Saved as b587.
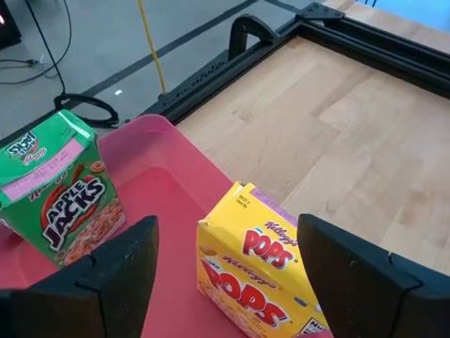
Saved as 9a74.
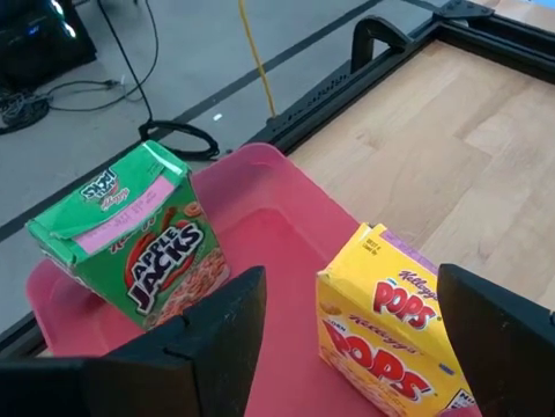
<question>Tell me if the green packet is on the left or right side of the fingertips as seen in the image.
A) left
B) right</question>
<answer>A</answer>
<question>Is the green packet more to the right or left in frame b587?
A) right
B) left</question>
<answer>B</answer>
